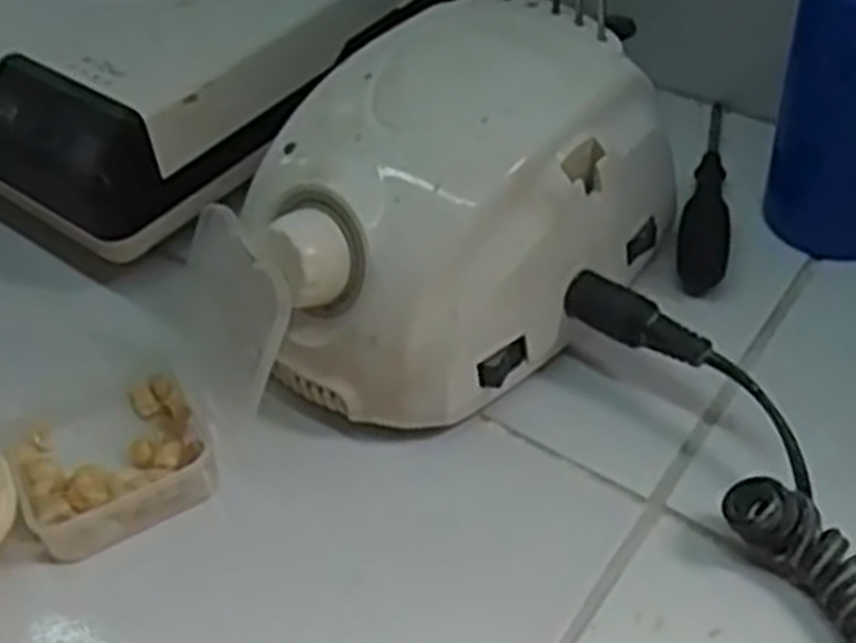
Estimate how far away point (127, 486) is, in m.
0.307
